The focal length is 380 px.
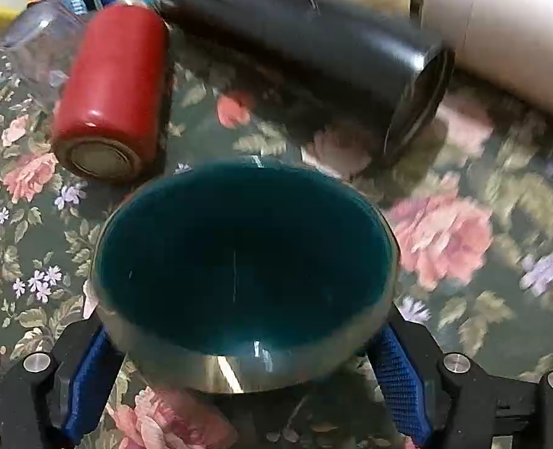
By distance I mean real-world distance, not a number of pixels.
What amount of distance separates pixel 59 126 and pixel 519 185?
23.7 cm

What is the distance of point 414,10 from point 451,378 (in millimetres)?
175

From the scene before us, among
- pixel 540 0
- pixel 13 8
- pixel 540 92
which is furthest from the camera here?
pixel 13 8

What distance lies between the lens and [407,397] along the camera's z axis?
0.077 m

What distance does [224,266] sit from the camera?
117mm

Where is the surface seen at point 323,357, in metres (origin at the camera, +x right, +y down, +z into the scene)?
(0.010, 0.028, 0.076)

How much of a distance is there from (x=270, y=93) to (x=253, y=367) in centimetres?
17.8

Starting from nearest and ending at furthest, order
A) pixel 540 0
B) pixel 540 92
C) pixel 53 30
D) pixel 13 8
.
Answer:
pixel 540 0 → pixel 540 92 → pixel 53 30 → pixel 13 8

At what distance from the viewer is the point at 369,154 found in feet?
0.615

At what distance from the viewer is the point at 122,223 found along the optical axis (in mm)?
96

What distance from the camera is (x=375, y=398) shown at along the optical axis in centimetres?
14.4

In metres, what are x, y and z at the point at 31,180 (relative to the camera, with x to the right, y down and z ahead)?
(-0.176, -0.029, 0.234)

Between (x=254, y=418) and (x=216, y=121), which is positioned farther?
(x=216, y=121)

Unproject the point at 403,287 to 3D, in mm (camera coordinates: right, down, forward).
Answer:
(56, 28, 159)

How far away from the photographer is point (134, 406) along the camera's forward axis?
15.9 cm

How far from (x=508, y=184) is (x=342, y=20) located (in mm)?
113

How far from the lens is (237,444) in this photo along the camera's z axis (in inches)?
5.71

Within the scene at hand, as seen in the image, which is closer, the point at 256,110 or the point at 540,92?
the point at 540,92

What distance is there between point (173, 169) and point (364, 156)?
0.342ft

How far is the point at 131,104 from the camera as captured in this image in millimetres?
176

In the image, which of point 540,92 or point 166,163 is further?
point 166,163

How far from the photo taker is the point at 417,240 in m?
0.166

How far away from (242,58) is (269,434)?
191mm
